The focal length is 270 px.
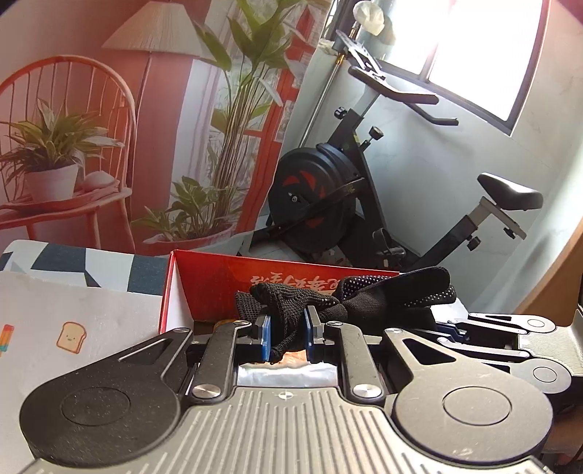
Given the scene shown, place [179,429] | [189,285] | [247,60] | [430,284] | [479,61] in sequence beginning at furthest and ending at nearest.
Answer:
[479,61] → [247,60] → [189,285] → [430,284] → [179,429]

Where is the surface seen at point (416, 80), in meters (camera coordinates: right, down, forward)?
(0.651, -0.830, 1.060)

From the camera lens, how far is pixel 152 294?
14.61 inches

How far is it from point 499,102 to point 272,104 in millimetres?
1077

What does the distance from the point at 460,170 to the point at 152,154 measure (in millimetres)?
1127

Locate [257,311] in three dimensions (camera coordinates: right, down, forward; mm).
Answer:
(-16, 36, 147)

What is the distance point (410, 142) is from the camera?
3.551ft

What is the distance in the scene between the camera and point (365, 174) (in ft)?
3.281

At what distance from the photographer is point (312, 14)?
59.5 centimetres

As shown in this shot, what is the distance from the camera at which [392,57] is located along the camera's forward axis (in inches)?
44.85

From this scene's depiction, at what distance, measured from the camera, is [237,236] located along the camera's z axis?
105.8 cm

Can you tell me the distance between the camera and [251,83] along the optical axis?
65.8 centimetres

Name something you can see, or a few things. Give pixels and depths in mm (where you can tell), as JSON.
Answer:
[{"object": "white cloth", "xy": [36, 377]}, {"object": "open red cardboard box", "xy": [218, 280], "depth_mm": 309}, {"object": "black knit glove", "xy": [368, 297], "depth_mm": 200}, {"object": "exercise bike", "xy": [328, 197], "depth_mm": 1095}]

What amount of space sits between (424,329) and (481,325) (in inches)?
2.12

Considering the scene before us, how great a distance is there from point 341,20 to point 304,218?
1190 mm

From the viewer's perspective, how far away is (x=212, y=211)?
869 mm

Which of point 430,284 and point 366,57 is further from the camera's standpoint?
point 366,57

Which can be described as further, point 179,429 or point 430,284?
point 430,284
